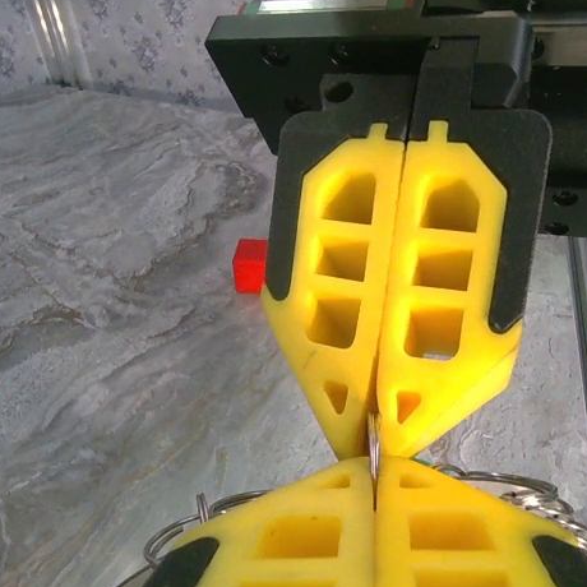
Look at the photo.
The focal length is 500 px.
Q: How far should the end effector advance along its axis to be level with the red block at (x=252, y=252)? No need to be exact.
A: Approximately 0.27 m.
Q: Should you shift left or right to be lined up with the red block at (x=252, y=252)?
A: Left.
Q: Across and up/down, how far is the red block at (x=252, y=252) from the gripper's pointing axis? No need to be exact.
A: 0.09 m to the left; 0.05 m down.
